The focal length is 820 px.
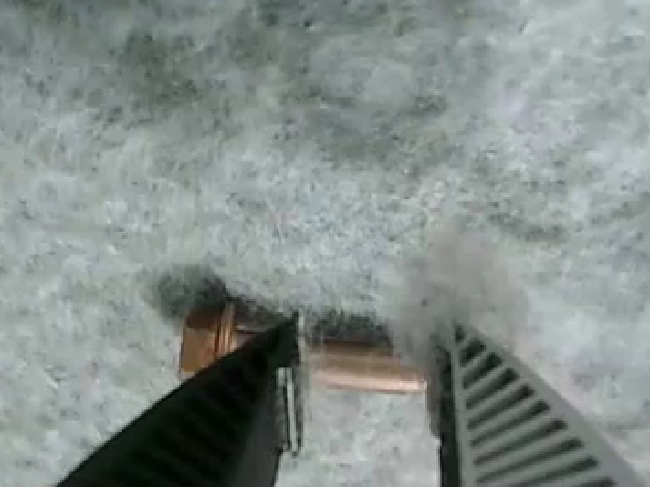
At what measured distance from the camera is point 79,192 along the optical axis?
161 millimetres

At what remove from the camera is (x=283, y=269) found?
0.17 m

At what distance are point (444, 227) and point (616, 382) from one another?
5.4cm

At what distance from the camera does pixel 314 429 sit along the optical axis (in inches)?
7.61

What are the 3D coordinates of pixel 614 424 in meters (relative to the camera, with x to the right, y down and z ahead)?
(0.064, 0.040, 0.182)

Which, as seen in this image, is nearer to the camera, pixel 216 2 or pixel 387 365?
pixel 216 2

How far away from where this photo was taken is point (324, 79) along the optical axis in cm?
14.2

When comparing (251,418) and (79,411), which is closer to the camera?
(251,418)

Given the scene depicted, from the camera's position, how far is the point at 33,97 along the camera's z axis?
15.0 centimetres

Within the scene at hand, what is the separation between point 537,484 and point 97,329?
11.6 centimetres

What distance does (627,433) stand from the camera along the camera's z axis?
18.3cm

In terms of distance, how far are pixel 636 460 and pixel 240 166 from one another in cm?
11.3

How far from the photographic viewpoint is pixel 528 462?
0.10m

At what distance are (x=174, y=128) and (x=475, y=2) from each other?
0.06 m

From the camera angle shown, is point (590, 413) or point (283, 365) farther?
point (590, 413)

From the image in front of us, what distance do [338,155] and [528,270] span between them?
0.145 feet

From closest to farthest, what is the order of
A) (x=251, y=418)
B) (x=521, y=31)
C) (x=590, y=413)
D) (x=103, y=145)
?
1. (x=251, y=418)
2. (x=521, y=31)
3. (x=103, y=145)
4. (x=590, y=413)

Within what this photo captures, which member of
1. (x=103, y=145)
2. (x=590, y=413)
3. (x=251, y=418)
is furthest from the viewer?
(x=590, y=413)

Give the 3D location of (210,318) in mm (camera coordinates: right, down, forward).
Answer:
(-24, 15, 170)

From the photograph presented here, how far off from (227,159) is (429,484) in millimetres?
98

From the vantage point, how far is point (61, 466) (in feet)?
0.69

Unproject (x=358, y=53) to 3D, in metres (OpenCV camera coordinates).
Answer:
(0.006, -0.032, 0.139)

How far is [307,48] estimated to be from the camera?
13.9 cm
